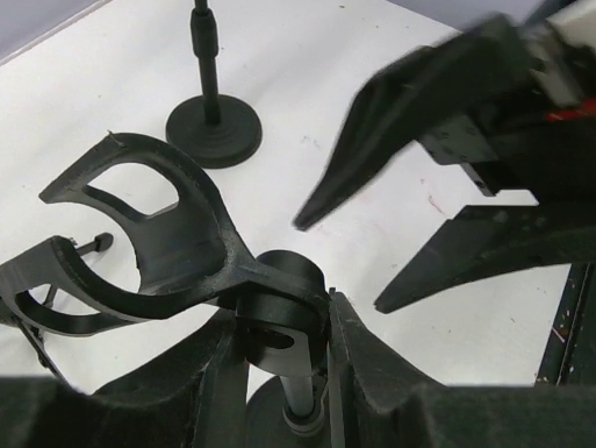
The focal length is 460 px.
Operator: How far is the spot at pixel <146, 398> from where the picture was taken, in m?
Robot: Approximately 0.067 m.
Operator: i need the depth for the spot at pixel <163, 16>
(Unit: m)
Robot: Approximately 0.670 m.
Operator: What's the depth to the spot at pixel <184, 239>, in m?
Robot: Approximately 0.112 m.
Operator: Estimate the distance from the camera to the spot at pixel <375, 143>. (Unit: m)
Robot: Approximately 0.188 m.
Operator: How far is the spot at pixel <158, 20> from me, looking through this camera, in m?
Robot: Approximately 0.665 m.
